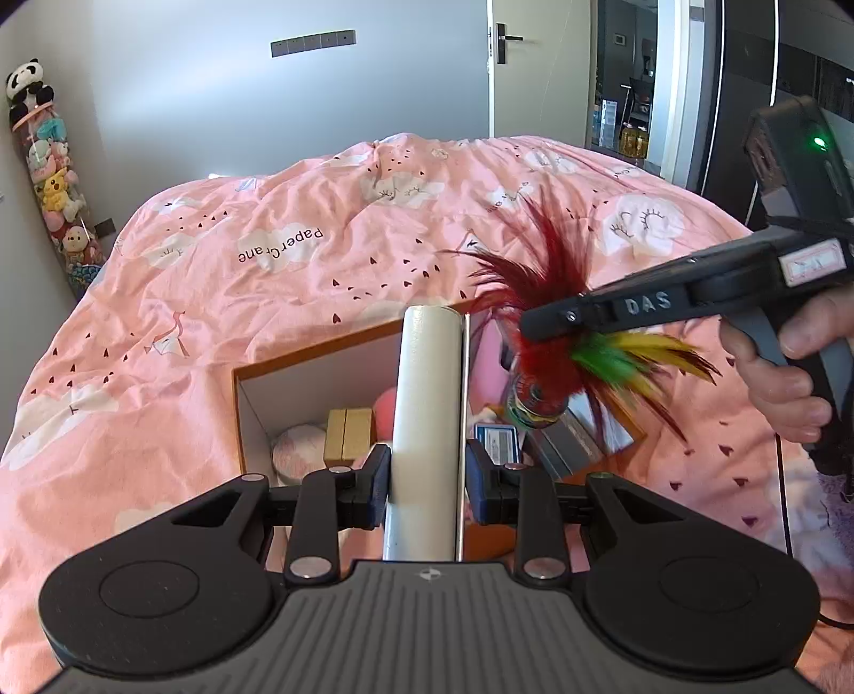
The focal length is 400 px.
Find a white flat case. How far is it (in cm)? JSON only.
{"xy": [429, 405], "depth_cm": 14.8}
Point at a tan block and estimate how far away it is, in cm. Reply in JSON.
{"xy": [348, 435], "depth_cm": 35.6}
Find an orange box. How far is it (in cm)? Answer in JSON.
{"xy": [298, 357], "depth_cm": 35.9}
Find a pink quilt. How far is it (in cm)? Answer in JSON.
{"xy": [267, 256], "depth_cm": 67.5}
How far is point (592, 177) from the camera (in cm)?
95.2
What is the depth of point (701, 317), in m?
0.12
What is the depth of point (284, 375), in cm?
36.6
